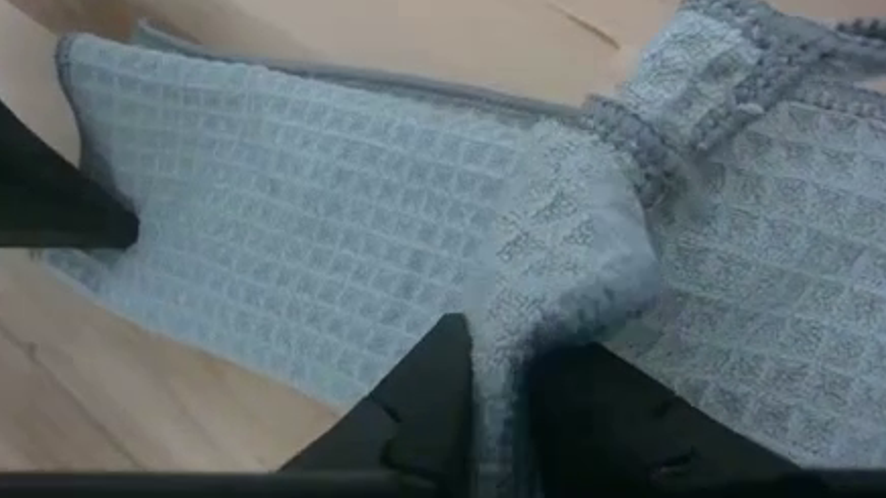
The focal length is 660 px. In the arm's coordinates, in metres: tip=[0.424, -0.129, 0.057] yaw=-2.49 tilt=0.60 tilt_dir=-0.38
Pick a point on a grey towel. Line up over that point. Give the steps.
Grey towel: pixel (389, 240)
Spot straight below the gripper: (557, 328)
Gap right in the image ≈ -0.042 m
Gap up in the image ≈ 0.023 m
Image right, in the arm's axes = (cos(yaw), sin(yaw)) = (cos(-2.49), sin(-2.49)) = (-0.795, -0.606)
Image up, in the arm's axes = (-sin(yaw), cos(yaw)) = (0.606, -0.795)
Move = gap right × image right + gap up × image up = -0.042 × (-0.795, -0.606) + 0.023 × (0.606, -0.795) = (0.047, 0.007) m
Goal = tip + move = (0.424, -0.129) + (0.047, 0.007) = (0.471, -0.122) m
Length of the move = √(0.047² + 0.007²) = 0.048 m
Lined up to begin with (within 0.02 m)? 0.048 ≥ 0.02, so no
